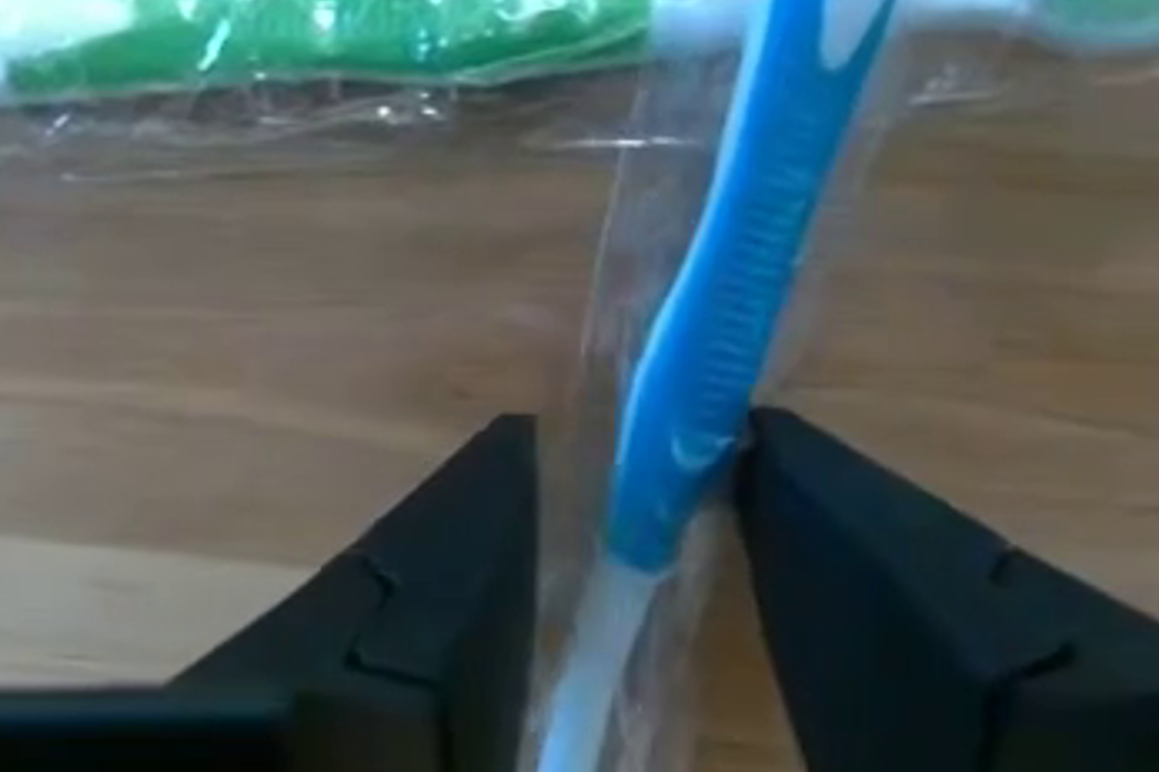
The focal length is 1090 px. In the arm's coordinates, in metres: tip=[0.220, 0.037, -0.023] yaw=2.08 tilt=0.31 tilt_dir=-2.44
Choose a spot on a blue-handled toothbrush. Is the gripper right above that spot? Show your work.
Blue-handled toothbrush: pixel (753, 232)
Spot straight below the gripper: (658, 449)
Gap right in the image ≈ 0.007 m
Gap up in the image ≈ 0.023 m
Image right, in the arm's axes = (cos(yaw), sin(yaw)) = (cos(2.08), sin(2.08)) = (-0.487, 0.873)
Image up, in the arm's axes = (-sin(yaw), cos(yaw)) = (-0.873, -0.487)
Move = gap right * image right + gap up * image up = 0.007 * (-0.487, 0.873) + 0.023 * (-0.873, -0.487) = (-0.023, -0.005) m
Target = tip + move = (0.220, 0.037) + (-0.023, -0.005) = (0.197, 0.032) m
Distance to move = sqrt((-0.023)^2 + (-0.005)^2) = 0.024 m
Lined up (within 0.02 m)? 0.024 >= 0.02, so no
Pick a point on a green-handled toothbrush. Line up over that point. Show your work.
Green-handled toothbrush: pixel (305, 25)
Spot straight below the gripper: (658, 449)
Gap right in the image ≈ -0.032 m
Gap up in the image ≈ 0.041 m
Image right, in the arm's axes = (cos(yaw), sin(yaw)) = (cos(2.08), sin(2.08)) = (-0.487, 0.873)
Image up, in the arm's axes = (-sin(yaw), cos(yaw)) = (-0.873, -0.487)
Move = gap right * image right + gap up * image up = -0.032 * (-0.487, 0.873) + 0.041 * (-0.873, -0.487) = (-0.020, -0.048) m
Target = tip + move = (0.220, 0.037) + (-0.020, -0.048) = (0.200, -0.011) m
Distance to move = sqrt((-0.020)^2 + (-0.048)^2) = 0.052 m
Already lined up (within 0.02 m)? 0.052 >= 0.02, so no
